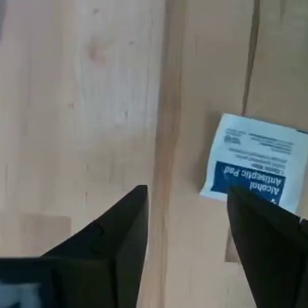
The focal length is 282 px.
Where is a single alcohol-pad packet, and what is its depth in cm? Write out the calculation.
Position in the image: (259, 167)
Opposite edges: (209, 153), (305, 175)
Apparent size = sqrt((305 - 209)^2 + (175 - 153)^2) = 98 px
Actual size ≈ 5.2 cm
Distance from the camera = focal length * actual size / apparent size = 282 * 5.2 / 98 = 15.0 cm
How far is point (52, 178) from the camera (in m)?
0.153
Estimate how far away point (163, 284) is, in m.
0.163
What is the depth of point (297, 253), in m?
0.066
